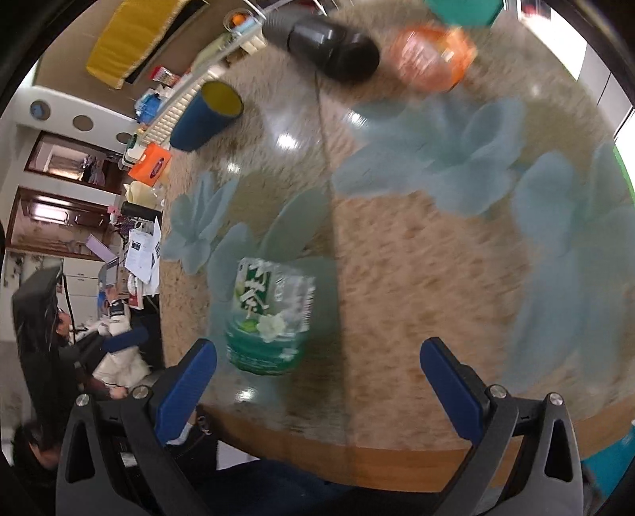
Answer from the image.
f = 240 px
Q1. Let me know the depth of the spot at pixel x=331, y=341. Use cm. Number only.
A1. 19.5

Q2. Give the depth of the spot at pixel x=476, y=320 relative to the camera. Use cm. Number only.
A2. 14.4

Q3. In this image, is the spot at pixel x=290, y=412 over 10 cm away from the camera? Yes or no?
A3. yes

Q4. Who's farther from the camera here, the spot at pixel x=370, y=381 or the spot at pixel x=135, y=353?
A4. spot at pixel x=135, y=353

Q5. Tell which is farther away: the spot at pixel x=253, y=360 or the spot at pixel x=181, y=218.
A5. spot at pixel x=181, y=218

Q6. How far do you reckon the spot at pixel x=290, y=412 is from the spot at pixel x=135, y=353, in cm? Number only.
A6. 130.9

